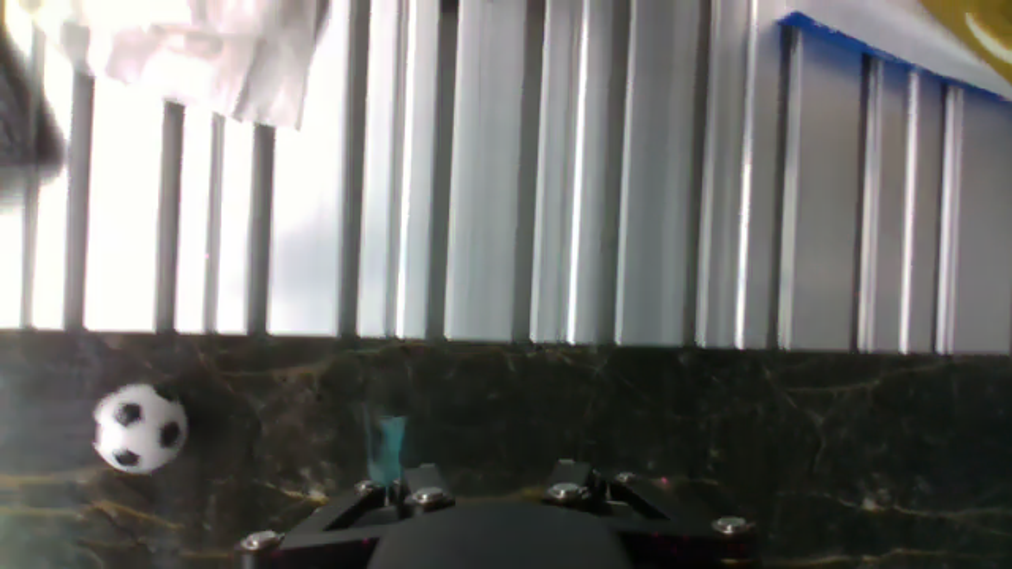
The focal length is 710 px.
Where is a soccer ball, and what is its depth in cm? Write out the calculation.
Pixel: (138, 416)
Opposite edges: (140, 384), (140, 473)
Span in pixels = 473 - 384 = 89 px
True span: about 3.5 cm
Distance from the camera = focal length * true span / span in pixels = 710 * 3.5 / 89 = 27.9 cm
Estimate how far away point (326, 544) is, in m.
0.117
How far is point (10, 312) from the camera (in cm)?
31.5
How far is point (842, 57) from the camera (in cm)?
32.8
